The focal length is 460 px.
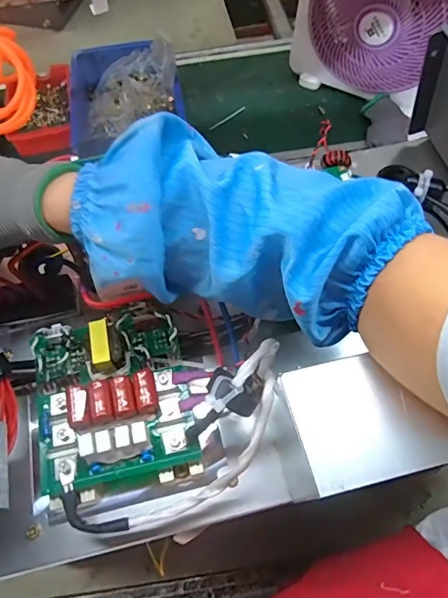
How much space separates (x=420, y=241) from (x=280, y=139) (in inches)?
27.17

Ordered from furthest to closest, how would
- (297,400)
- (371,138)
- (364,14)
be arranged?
(371,138)
(364,14)
(297,400)

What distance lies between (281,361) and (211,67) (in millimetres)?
843

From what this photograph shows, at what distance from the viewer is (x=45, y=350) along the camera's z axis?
1.236ft

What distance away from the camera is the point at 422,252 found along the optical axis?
26.2 cm

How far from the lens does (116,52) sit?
3.077ft

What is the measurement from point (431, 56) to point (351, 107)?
0.566 metres

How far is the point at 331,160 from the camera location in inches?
18.44

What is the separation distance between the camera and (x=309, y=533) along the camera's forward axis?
59.3 cm

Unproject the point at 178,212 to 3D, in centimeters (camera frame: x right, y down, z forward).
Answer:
(-2.7, -5.3, 27.5)

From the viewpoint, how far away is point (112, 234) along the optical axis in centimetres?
25.6

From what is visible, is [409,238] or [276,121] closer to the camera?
[409,238]

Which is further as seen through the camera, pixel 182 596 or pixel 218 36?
pixel 218 36

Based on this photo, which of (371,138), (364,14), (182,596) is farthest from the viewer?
(371,138)

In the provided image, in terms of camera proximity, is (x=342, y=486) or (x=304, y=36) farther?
(x=304, y=36)

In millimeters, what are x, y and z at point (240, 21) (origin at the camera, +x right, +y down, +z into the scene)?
(64, -1047, 1658)

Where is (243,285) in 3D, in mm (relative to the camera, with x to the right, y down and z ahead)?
(12, -9, 284)

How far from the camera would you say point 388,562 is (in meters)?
0.299

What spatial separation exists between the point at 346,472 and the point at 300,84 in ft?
2.963

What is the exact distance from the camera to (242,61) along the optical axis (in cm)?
101.1

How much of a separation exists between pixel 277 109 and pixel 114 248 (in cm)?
78.4

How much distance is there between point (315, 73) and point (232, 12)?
0.942m

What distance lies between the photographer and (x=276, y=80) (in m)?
0.984
